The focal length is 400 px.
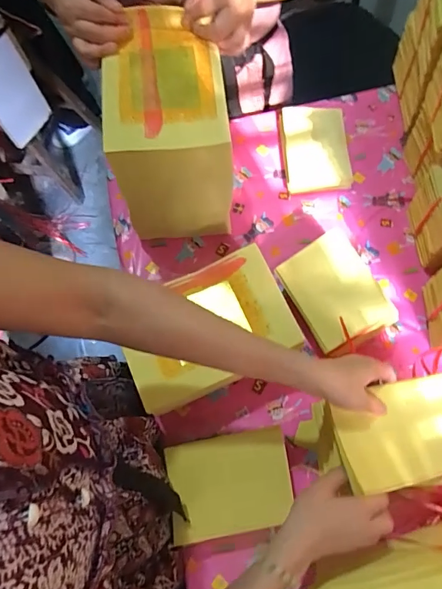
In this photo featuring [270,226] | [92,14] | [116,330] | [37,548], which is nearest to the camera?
[37,548]

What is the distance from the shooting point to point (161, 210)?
680 millimetres

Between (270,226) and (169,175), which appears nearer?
(169,175)

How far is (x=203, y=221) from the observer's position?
697 mm

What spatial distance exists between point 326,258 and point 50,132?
1504mm

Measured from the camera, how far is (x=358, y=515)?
0.394m

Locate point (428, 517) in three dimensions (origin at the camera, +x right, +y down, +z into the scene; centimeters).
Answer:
(30.7, 33.0, 54.3)

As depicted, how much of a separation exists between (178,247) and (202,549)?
1.575ft

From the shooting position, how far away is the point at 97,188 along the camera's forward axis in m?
1.693

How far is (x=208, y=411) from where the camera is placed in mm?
634

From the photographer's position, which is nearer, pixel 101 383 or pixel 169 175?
pixel 101 383

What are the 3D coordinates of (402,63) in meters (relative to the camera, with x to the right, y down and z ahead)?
(0.351, -0.433, 0.750)

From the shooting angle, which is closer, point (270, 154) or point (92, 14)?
point (92, 14)

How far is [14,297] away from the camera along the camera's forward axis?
0.949 ft

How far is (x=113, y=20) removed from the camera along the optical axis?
23.03 inches

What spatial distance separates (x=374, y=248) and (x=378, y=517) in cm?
44.5

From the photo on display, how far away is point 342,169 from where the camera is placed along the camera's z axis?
72.8cm

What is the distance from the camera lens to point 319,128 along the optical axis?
0.757 metres

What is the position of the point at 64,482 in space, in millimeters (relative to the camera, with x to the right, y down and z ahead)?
(-103, 130, 285)

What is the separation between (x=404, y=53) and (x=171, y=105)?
1.577ft

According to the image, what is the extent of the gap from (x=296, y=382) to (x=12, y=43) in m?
1.232

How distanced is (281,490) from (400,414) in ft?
0.603

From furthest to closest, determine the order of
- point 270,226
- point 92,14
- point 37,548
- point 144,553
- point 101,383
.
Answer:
point 270,226 > point 92,14 > point 101,383 > point 144,553 > point 37,548
